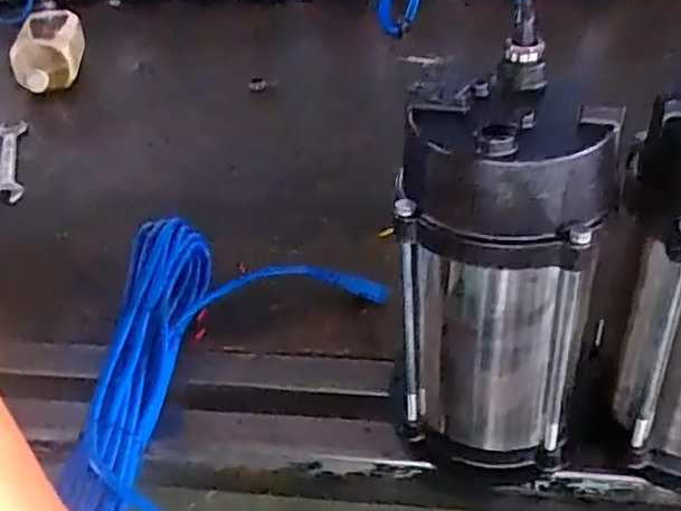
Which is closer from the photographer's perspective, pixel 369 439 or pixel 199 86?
pixel 369 439

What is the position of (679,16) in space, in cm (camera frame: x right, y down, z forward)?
(51.8, -36.9, 110.3)

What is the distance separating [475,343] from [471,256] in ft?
0.237

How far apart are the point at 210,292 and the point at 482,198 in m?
0.330

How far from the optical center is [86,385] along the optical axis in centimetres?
57.4

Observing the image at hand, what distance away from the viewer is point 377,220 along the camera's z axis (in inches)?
28.45

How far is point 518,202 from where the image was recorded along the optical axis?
14.56 inches

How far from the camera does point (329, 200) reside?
758mm

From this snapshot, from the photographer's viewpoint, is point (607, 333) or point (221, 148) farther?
point (221, 148)

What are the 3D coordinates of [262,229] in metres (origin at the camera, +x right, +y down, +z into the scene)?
(-0.089, -0.029, 0.775)

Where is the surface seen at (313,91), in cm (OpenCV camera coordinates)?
(-3.9, -23.7, 99.0)

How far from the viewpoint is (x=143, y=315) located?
55.4 cm

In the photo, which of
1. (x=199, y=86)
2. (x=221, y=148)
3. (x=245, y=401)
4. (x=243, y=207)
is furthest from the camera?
(x=199, y=86)

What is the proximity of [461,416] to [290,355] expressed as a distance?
0.170 m

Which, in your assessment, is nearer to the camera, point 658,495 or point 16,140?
point 658,495

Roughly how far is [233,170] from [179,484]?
0.387m

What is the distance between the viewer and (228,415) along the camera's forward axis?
538 millimetres

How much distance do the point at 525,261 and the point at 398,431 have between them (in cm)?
20.5

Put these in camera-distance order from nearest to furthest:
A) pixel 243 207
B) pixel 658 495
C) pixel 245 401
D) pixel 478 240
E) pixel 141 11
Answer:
pixel 478 240 < pixel 658 495 < pixel 245 401 < pixel 243 207 < pixel 141 11

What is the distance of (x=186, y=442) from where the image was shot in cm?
53.2

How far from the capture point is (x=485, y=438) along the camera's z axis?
1.590 ft

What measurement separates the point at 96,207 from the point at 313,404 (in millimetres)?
407

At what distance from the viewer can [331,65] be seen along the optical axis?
100.8cm
